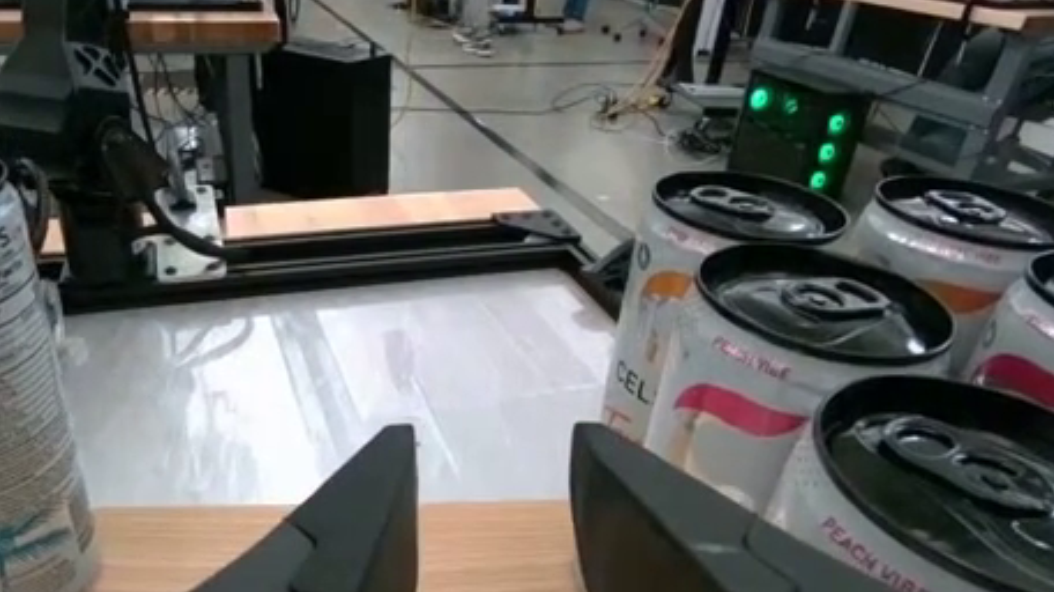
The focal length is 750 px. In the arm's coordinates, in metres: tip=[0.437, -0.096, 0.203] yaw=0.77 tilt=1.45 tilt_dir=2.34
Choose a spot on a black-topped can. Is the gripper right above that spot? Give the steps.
Black-topped can: pixel (951, 486)
Going straight down, the gripper lands: below the image
Offset right in the image ~ 0.074 m
Offset up in the image ~ 0.006 m
Image right, in the arm's axes = (cos(yaw), sin(yaw)) = (cos(0.77), sin(0.77)) = (0.718, 0.696)
Image up, in the arm's axes = (-sin(yaw), cos(yaw)) = (-0.696, 0.718)
Move = offset right * image right + offset up * image up = 0.074 * (0.718, 0.696) + 0.006 * (-0.696, 0.718) = (0.049, 0.056) m
New position = tip + move = (0.437, -0.096) + (0.049, 0.056) = (0.486, -0.040) m
Length of the move = sqrt(0.049**2 + 0.056**2) = 0.074 m
Lined up (within 0.02 m)? 0.074 >= 0.02, so no
